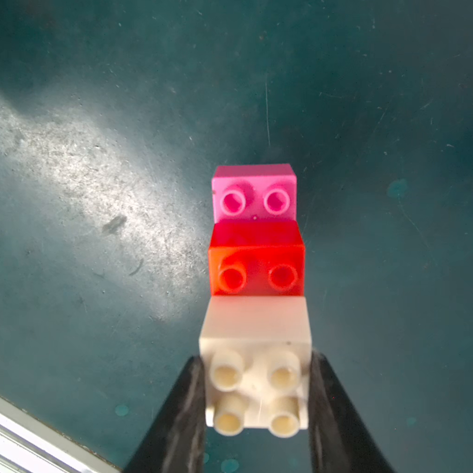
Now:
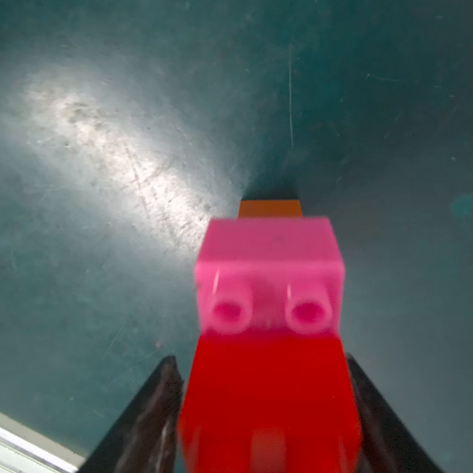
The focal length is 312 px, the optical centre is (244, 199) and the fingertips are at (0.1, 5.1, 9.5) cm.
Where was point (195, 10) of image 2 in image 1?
[199, 49]
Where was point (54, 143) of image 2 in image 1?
[88, 144]
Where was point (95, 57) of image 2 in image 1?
[126, 80]
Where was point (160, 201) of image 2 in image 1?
[168, 190]
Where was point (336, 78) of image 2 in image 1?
[298, 95]
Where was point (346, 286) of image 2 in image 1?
[308, 259]
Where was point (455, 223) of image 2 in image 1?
[392, 203]
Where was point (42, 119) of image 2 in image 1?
[81, 126]
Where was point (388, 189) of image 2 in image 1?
[341, 176]
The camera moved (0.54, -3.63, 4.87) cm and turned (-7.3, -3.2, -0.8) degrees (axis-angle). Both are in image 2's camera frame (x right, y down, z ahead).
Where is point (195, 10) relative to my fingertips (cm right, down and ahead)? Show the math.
In image 1: (199, 49)
Lens distortion: small
Corrected for the turn = (199, 49) rotated by (7.3, 3.2, 0.8) degrees = (217, -3)
Parallax in x = 217 − 195 = 22 px
Pixels from centre = 217 − 244 = -27 px
Depth = (focal length × move right − pixels from centre × move ahead) ÷ parallax = (312 × 0.54 − (-27) × 4.87) ÷ 22 = (168.48 − (-131.49)) ÷ 22 = 299.97 ÷ 22 = 13.6 cm
Right of the camera ≈ -2.1 cm
Down from the camera ≈ -7.7 cm
From the fingertips = (right, down, depth) − fingertips = (-2.1, -7.7, 13.6) − (0.1, 5.1, 9.5) = (-2.2, -12.8, 4.1) cm
Is that point where the fingertips would close? no
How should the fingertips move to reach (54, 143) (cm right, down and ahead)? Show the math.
In image 1: (88, 144)
Lens distortion: small
Corrected for the turn = (88, 144) rotated by (7.3, 3.2, 0.8) degrees = (106, 102)
Parallax in x = 106 − 54 = 52 px
Pixels from centre = 106 − 244 = -138 px
Depth = (focal length × move right − pixels from centre × move ahead) ÷ parallax = (312 × 0.54 − (-138) × 4.87) ÷ 52 = (168.48 − (-672.06)) ÷ 52 = 840.54 ÷ 52 = 16.2 cm
Right of the camera ≈ -9.9 cm
Down from the camera ≈ -2.7 cm
From the fingertips = (right, down, depth) − fingertips = (-9.9, -2.7, 16.2) − (0.1, 5.1, 9.5) = (-10.0, -7.8, 6.7) cm
Is that point where the fingertips would close? no
